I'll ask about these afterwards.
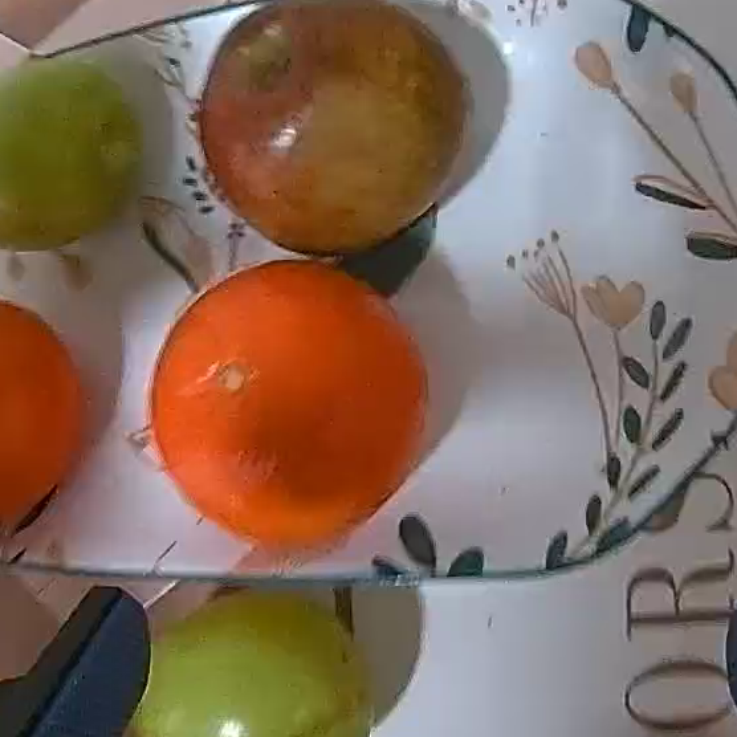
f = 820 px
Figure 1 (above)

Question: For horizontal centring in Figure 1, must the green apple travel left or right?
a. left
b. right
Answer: b

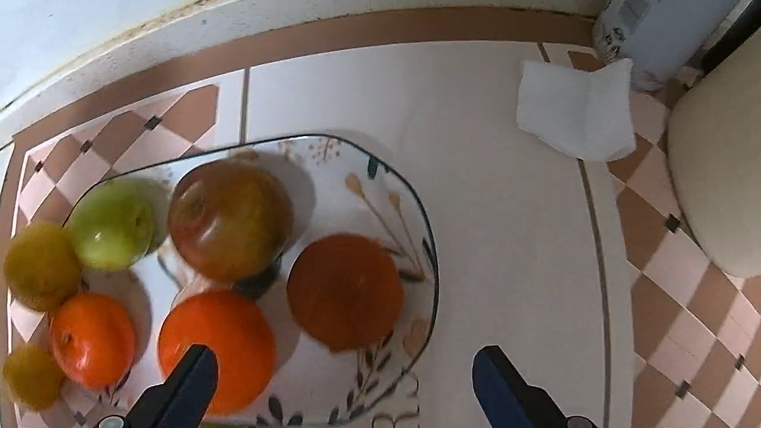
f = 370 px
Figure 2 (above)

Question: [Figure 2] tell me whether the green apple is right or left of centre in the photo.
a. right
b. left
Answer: b

